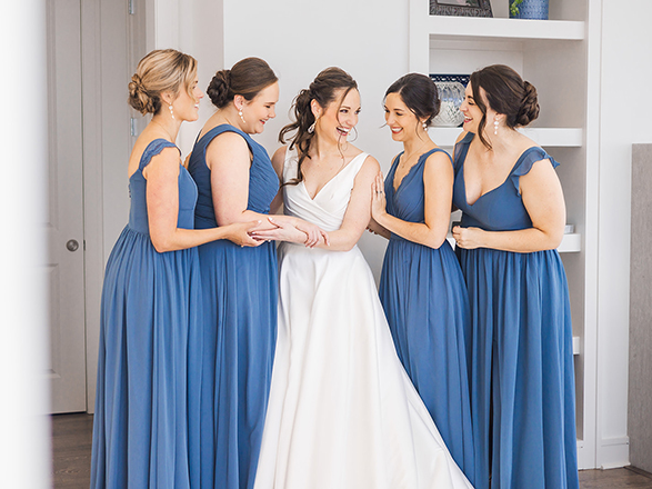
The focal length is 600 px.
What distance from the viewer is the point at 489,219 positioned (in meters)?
2.34

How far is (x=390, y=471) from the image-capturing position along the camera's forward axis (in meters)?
2.16

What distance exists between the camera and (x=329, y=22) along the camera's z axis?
9.08 ft

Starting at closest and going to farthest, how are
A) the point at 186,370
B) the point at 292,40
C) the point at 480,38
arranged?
the point at 186,370, the point at 292,40, the point at 480,38

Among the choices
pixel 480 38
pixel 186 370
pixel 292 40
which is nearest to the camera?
pixel 186 370

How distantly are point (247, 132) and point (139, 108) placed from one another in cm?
44

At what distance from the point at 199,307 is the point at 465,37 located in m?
2.01

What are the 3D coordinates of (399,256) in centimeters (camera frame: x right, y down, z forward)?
(30, 5, 246)

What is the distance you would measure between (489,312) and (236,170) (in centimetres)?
113

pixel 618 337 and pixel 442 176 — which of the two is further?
pixel 618 337

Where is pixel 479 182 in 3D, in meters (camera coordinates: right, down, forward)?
(0.61, -0.24, 2.39)

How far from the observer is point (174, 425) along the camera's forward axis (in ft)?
6.64

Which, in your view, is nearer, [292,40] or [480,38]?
[292,40]

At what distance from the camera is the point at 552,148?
3.35m

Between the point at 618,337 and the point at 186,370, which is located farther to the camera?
the point at 618,337

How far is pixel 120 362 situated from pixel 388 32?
1.92 meters

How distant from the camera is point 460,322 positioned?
2.38m

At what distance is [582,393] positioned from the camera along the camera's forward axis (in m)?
3.14

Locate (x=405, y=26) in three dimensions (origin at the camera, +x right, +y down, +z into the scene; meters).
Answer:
(0.38, -1.05, 2.88)

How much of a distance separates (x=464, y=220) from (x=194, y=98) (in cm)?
120

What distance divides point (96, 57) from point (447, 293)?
8.57ft

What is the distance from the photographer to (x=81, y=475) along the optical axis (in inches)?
115

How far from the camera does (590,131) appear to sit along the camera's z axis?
3.09 m
